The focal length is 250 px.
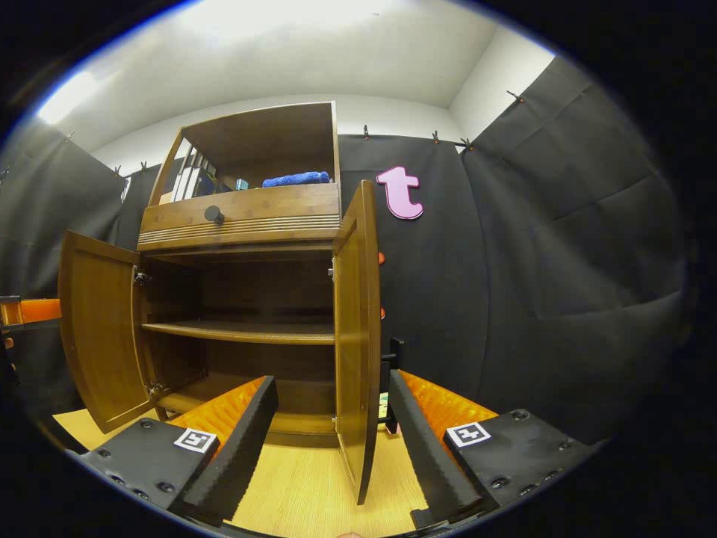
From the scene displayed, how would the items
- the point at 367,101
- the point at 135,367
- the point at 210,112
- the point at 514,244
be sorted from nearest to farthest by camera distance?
the point at 135,367 < the point at 514,244 < the point at 210,112 < the point at 367,101

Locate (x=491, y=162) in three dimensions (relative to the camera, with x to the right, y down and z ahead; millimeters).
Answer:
(714, -623, 995)

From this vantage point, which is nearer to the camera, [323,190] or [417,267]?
[323,190]

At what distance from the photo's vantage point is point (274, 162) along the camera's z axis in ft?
3.130

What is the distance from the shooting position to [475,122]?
5.802 ft

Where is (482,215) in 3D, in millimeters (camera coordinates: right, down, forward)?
(633, -303, 1064)

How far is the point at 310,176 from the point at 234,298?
23.96 inches

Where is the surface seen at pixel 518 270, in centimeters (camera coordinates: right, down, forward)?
(67.2, 0.0, 83.7)

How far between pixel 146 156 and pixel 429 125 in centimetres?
267.3

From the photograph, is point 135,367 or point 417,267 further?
point 417,267

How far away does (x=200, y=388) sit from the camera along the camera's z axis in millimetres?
605

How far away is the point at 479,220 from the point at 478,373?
82.4 centimetres

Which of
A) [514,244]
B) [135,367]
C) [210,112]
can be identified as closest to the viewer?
[135,367]

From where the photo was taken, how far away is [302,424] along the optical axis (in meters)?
0.494

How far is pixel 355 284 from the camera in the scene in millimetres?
277

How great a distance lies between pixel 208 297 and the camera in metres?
0.817

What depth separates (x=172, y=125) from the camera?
1.270m

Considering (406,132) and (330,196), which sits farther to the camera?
(406,132)

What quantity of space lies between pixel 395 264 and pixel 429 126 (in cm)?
197.9

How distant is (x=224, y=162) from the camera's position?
87.8cm

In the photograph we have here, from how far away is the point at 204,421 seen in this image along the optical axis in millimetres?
71

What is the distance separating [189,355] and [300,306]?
488mm

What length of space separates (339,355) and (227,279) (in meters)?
0.652
